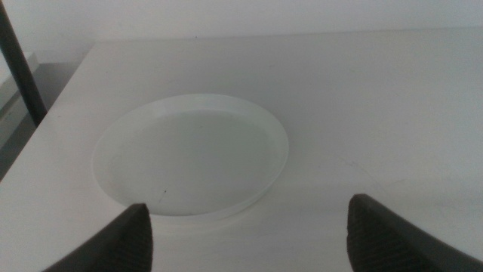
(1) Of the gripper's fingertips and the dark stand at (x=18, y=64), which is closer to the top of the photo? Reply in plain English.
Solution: The dark stand at (x=18, y=64) is nearer the top of the photo than the gripper's fingertips.
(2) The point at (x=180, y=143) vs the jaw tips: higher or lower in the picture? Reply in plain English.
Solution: In the picture, the point at (x=180, y=143) appears higher than the jaw tips.
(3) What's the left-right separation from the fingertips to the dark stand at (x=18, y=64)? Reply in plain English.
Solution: Seen from the wrist camera, the dark stand is offset from the fingertips by 24.6 cm to the left.
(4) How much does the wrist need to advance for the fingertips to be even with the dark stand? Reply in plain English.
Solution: The forward distance from the fingertips along the approach axis to the dark stand is 27.7 cm.
